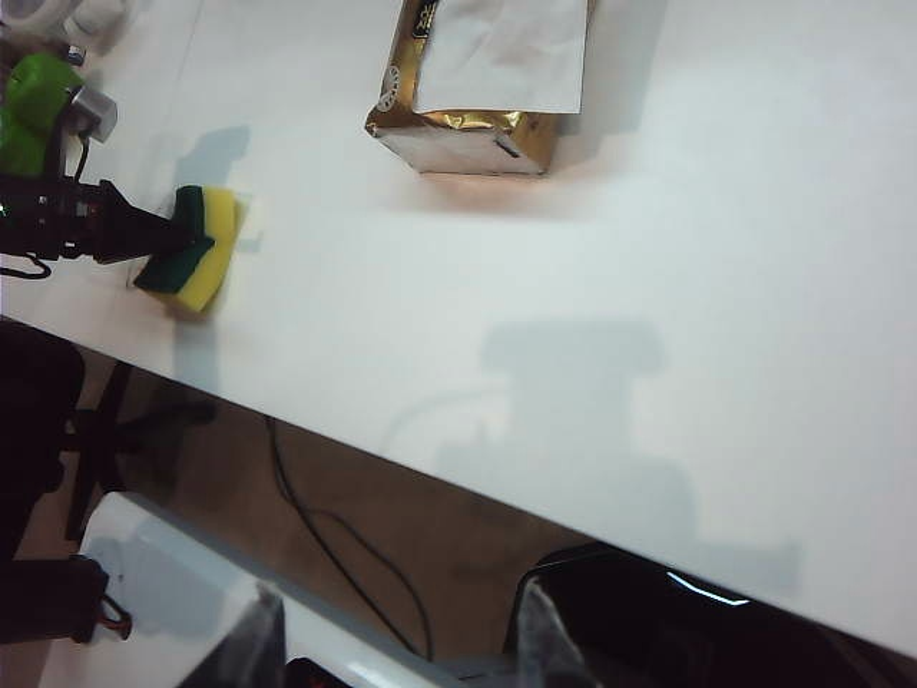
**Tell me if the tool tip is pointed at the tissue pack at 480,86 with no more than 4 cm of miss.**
Yes.

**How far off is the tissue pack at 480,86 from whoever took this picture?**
Approximately 33 cm.

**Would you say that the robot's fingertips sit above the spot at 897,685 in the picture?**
Yes.

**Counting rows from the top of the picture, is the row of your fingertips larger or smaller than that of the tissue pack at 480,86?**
Larger.

